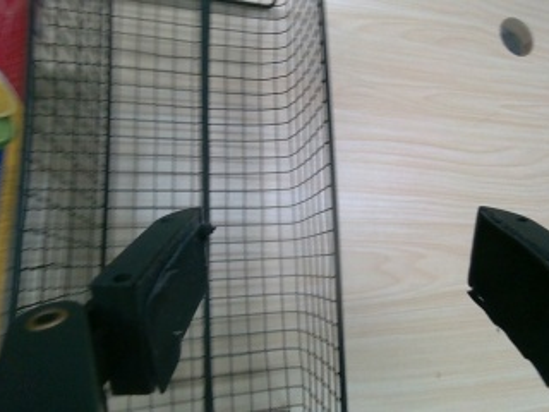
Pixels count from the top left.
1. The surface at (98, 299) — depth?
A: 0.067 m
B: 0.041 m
A
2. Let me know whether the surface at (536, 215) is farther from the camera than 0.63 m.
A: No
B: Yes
A
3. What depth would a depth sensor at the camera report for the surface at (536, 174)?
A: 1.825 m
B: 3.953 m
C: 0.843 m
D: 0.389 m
D
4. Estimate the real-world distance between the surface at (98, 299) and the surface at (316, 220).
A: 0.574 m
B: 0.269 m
B
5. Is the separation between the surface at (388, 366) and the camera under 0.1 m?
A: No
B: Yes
A
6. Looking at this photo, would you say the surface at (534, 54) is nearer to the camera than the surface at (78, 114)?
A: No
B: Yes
A
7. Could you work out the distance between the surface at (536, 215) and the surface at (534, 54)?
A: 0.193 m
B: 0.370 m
A
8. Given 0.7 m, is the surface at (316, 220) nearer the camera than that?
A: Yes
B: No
A
